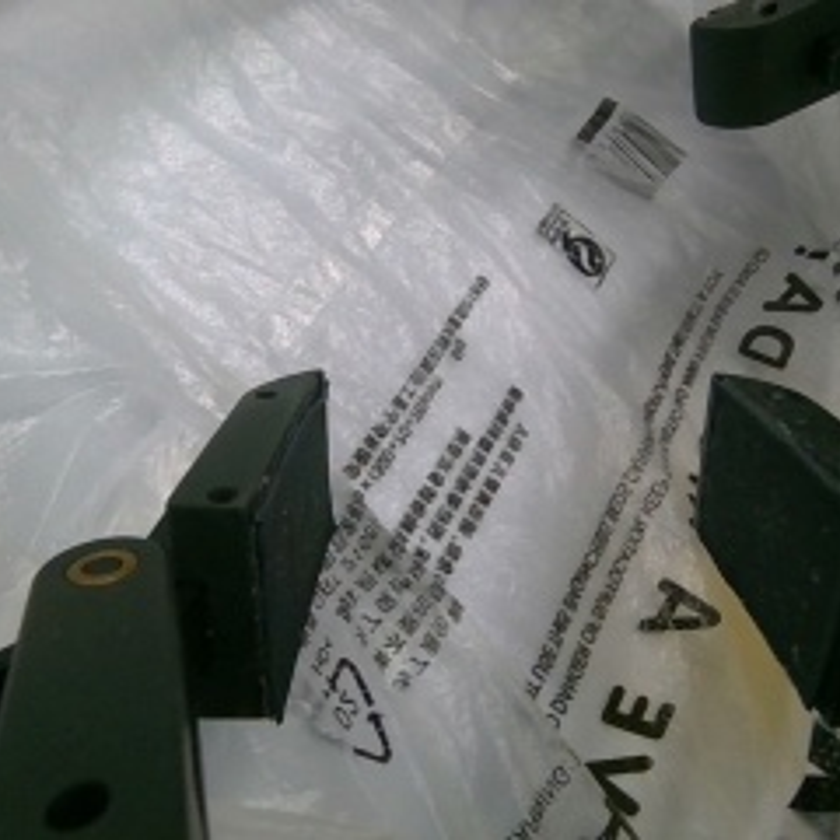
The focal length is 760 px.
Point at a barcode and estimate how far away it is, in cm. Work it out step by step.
Position in the image: (631, 145)
Edges: (591, 119), (668, 180)
Size in pixels = sqrt((668 - 591)**2 + (180 - 119)**2) = 98 px
True size ~ 2.7 cm
Depth = focal length * true size / size in pixels = 760 * 2.7 / 98 = 20.9 cm
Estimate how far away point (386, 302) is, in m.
0.162
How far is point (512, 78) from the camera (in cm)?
20.4
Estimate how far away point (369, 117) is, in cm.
17.9
